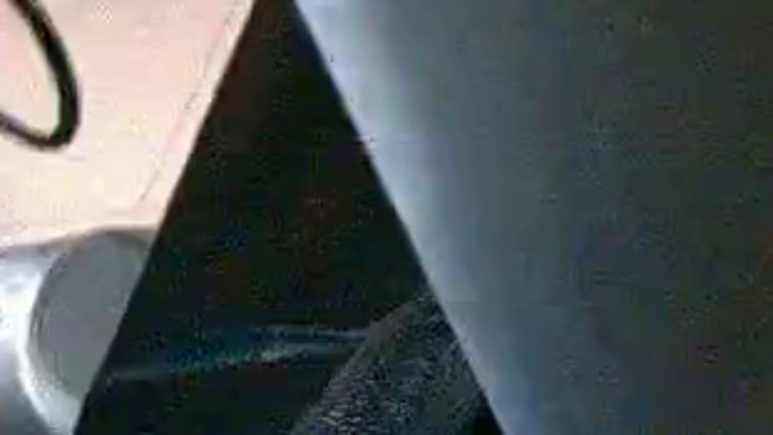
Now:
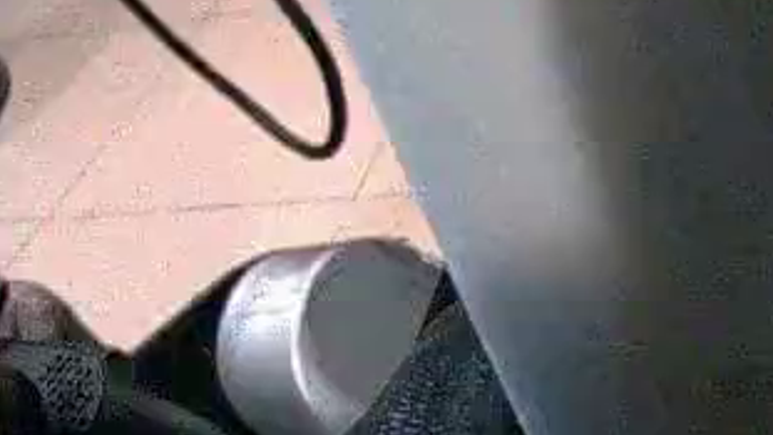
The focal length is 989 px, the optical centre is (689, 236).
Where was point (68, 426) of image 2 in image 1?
out of view
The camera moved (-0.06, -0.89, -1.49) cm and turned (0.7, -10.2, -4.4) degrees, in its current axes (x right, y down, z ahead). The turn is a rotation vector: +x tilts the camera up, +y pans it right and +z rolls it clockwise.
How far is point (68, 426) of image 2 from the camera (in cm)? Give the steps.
Match in image 1: out of view, so can't triangulate
Depth ≈ 22.4 cm
